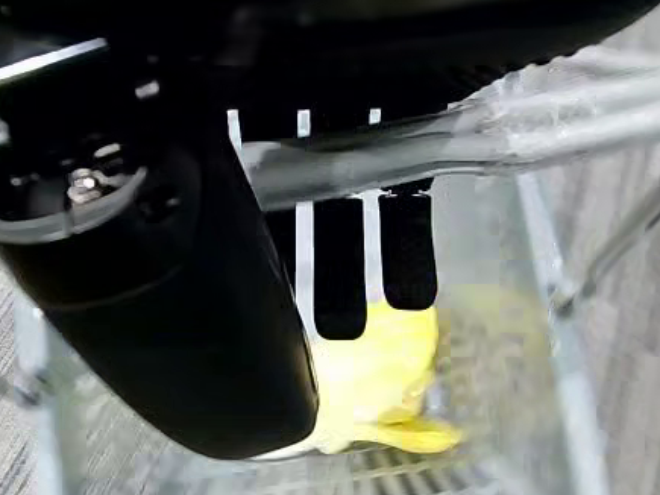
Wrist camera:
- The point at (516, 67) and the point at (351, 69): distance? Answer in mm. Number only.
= 24
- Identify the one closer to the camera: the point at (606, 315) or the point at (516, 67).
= point at (516, 67)
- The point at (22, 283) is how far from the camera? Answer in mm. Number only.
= 59
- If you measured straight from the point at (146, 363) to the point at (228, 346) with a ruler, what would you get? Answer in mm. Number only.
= 12
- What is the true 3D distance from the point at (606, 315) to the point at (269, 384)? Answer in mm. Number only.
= 692
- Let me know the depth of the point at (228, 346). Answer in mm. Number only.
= 70
